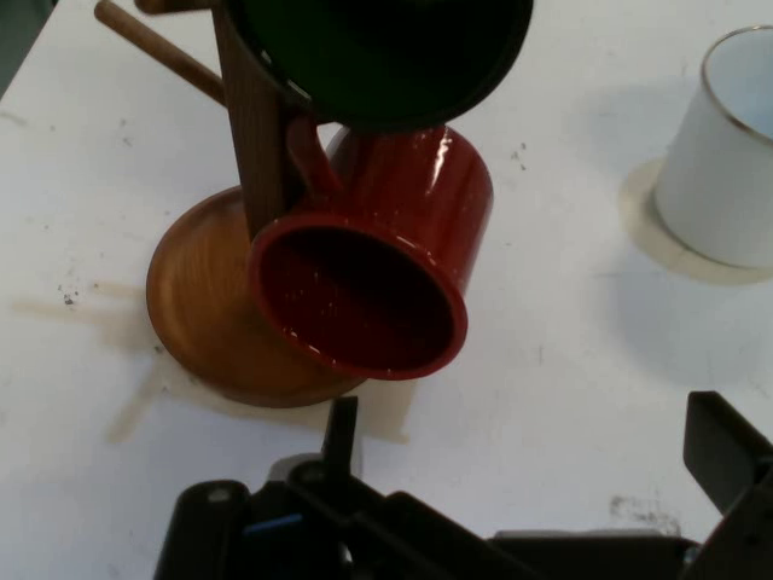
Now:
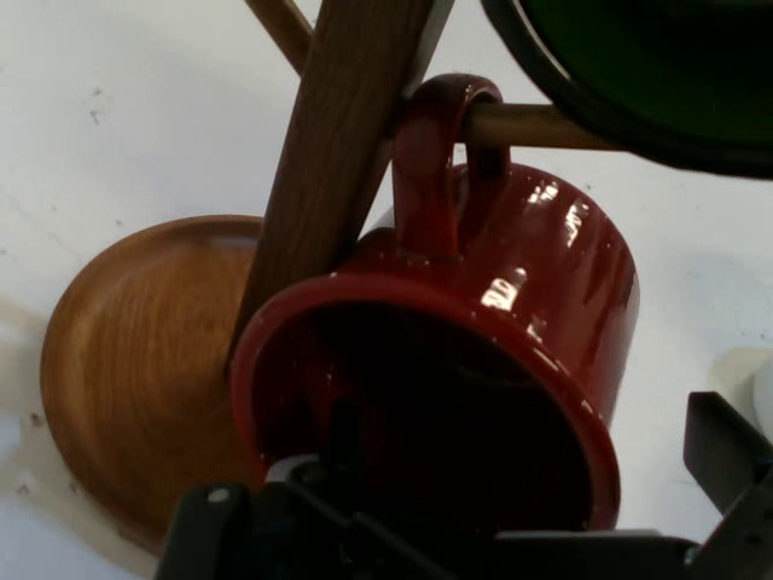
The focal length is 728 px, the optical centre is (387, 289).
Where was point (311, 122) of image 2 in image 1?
[242, 135]
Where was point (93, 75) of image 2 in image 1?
[116, 111]
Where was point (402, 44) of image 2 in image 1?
[269, 84]
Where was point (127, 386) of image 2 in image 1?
[204, 315]
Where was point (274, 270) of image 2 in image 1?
[260, 221]
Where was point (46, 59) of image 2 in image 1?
[81, 110]
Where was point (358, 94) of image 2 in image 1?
[259, 115]
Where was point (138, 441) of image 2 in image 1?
[220, 345]
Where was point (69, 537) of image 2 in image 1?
[198, 407]
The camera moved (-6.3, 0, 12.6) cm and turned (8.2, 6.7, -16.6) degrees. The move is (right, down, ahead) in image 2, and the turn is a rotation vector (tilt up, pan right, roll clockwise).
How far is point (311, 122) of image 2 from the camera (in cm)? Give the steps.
In image 1: (242, 135)
Lens distortion: small
With the camera's turn undone = (242, 135) rotated by (-8.2, -6.7, 16.6) degrees = (193, 190)
Parallax in x = 193 - 311 = -118 px
Pixels from centre = 193 - 387 = -194 px
Depth = (focal length * move right - pixels from centre * move ahead) / parallax = (728 * (-6.3) - (-194) * 12.6) / (-118) = (-4586.4 - (-2444.4)) / (-118) = -2142 / (-118) = 18.2 cm
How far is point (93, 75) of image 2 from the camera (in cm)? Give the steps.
In image 1: (116, 111)
Lens distortion: small
With the camera's turn undone = (116, 111) rotated by (-8.2, -6.7, 16.6) degrees = (76, 129)
Parallax in y = 129 - 75 = 54 px
Pixels from centre = 129 - 289 = -160 px
Depth = (focal length * move down - pixels from centre * move ahead) / parallax = (728 * 0 - (-160) * 12.6) / 54 = (0 - (-2016)) / 54 = 2016 / 54 = 37.3 cm
